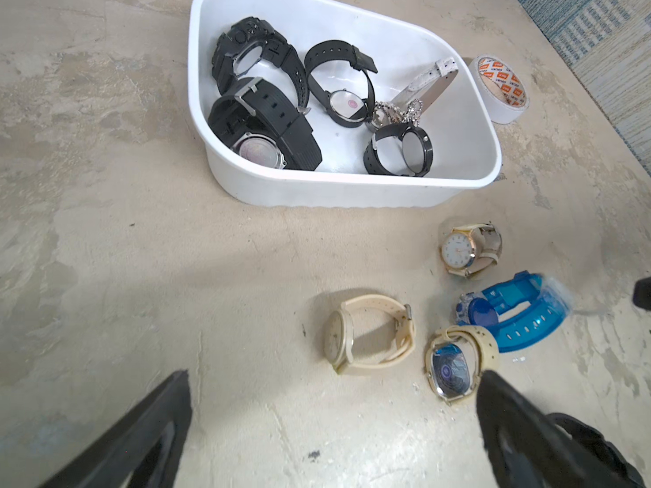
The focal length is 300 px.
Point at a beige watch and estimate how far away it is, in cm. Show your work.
Location: (471, 247)
Opposite edges: (461, 226), (482, 269)
Size in pixels = √((482 − 461)² + (269 − 226)²) = 48 px
True size ≈ 4.2 cm
Distance from the camera = focal length × true size ÷ size in pixels = 300 × 4.2 ÷ 48 = 26.2 cm
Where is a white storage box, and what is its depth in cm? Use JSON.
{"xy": [312, 19], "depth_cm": 25.3}
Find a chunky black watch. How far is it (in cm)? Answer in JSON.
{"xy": [236, 120], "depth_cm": 19.4}
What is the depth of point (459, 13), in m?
0.469
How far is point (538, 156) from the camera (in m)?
0.389
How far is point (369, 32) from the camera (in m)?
0.273
